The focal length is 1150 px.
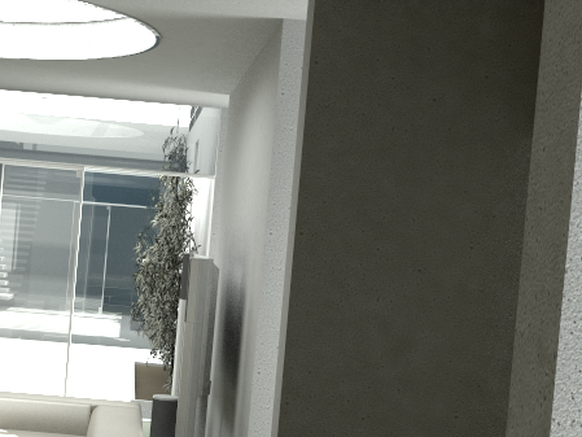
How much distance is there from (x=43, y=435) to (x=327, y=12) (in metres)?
2.88

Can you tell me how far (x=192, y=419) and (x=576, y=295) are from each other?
4.45 meters

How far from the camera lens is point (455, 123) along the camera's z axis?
15.9 ft

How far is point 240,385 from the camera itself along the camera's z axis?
631cm

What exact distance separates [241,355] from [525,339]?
4.49 m

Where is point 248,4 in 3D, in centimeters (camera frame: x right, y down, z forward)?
(-21, -102, 553)

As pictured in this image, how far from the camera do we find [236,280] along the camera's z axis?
7060 mm

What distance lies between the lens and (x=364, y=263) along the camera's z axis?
4.79 meters

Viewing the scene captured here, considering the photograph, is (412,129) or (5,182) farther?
(5,182)

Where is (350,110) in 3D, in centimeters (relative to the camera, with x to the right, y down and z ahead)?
(24, -44, 479)

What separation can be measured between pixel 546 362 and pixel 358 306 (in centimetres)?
292

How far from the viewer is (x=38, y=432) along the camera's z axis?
6.25 m

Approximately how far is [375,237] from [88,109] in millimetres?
5310

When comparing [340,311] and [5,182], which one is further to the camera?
[5,182]

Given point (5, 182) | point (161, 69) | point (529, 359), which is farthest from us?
point (5, 182)

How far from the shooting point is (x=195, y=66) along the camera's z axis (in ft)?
24.9

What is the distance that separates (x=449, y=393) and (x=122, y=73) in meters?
4.16

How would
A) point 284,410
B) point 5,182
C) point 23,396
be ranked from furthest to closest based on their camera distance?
point 5,182
point 23,396
point 284,410

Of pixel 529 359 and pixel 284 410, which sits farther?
pixel 284 410

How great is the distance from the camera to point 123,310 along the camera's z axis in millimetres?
15665

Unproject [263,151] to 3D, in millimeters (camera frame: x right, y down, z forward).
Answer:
(-148, -358, 6176)

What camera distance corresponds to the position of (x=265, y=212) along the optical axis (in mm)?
5869

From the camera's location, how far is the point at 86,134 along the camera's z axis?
959 centimetres
